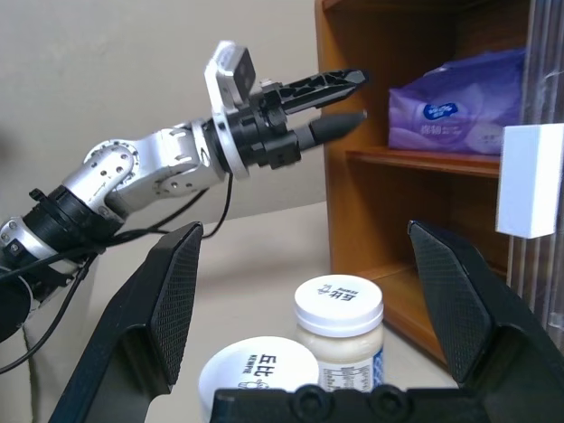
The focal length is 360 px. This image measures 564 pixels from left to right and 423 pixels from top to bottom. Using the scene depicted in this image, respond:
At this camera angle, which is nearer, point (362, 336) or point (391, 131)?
point (362, 336)

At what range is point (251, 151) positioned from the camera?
0.969 ft

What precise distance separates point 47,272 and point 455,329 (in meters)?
0.302

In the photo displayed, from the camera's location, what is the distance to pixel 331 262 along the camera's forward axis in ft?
1.308

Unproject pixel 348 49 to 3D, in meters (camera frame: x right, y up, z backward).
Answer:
(0.064, 0.157, -0.344)

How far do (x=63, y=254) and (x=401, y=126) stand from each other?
31.0cm

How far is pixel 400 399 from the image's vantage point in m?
0.061

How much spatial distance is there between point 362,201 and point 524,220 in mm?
203

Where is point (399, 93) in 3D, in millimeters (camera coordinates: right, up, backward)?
(109, 110, -334)

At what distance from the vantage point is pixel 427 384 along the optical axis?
0.275m

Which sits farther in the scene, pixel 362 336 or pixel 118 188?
pixel 118 188

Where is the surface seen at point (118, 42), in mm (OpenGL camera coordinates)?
(-390, 406, -843)

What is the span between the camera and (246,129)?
11.42 inches

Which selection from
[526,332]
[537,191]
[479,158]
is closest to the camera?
[526,332]

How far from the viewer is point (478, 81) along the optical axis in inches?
10.73

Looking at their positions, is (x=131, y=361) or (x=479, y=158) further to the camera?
(x=479, y=158)

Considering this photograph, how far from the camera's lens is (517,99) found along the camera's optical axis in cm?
24.7

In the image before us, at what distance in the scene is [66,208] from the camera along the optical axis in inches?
10.80

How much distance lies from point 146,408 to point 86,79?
0.962m

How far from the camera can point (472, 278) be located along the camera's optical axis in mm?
76

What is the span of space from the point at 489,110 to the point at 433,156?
0.164ft

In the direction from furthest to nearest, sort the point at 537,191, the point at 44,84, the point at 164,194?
1. the point at 44,84
2. the point at 164,194
3. the point at 537,191
